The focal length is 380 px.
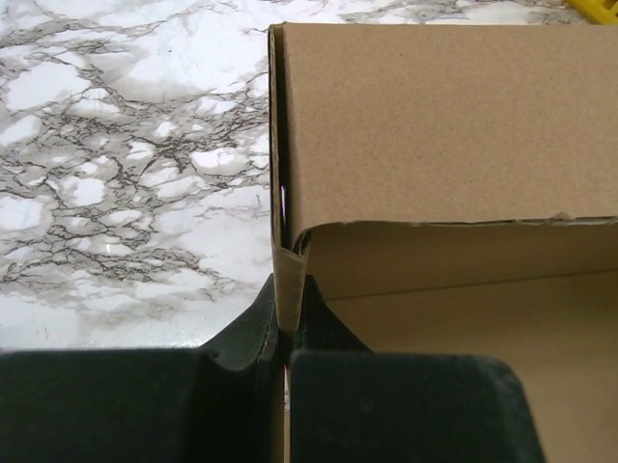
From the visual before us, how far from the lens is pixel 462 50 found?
0.270ft

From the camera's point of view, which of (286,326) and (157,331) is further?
(157,331)

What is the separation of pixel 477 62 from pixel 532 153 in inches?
0.97

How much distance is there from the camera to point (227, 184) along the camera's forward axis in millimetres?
265

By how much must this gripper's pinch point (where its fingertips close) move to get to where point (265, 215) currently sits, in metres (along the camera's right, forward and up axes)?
(-0.026, 0.111, 0.033)

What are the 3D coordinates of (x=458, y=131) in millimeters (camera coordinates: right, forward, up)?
(28, 73, 20)

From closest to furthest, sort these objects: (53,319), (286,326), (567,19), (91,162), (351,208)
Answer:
(351,208) < (286,326) < (53,319) < (91,162) < (567,19)

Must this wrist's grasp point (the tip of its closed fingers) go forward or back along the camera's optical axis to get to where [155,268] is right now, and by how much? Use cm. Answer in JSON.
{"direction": "forward", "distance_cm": 9.3}

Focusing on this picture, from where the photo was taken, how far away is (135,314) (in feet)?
0.759

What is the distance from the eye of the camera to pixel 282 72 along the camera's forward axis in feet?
0.280

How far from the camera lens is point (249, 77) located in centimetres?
29.7

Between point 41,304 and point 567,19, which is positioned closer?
point 41,304

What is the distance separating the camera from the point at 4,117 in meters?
0.269

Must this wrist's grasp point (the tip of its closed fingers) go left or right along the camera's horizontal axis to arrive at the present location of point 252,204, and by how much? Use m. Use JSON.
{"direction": "left", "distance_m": 0.034}

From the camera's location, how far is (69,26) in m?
0.300

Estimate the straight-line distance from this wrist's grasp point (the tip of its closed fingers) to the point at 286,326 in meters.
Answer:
0.057

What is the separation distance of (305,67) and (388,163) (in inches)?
1.14

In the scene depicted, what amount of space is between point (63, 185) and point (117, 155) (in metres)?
0.040

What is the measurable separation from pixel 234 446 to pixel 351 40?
0.081 meters

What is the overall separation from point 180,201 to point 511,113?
22.4 cm

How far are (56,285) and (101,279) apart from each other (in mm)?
27

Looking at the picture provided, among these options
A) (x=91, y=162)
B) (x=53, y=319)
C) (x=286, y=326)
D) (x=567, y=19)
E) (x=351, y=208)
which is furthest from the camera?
(x=567, y=19)

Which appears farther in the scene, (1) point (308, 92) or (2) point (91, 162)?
(2) point (91, 162)

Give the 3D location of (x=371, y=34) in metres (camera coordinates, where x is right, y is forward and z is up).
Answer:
(0.013, 0.084, 0.045)

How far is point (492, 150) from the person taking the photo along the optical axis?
7.2cm

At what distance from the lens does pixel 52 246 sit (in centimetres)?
24.1

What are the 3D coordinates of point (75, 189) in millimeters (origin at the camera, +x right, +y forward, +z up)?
(-160, 255, 32)
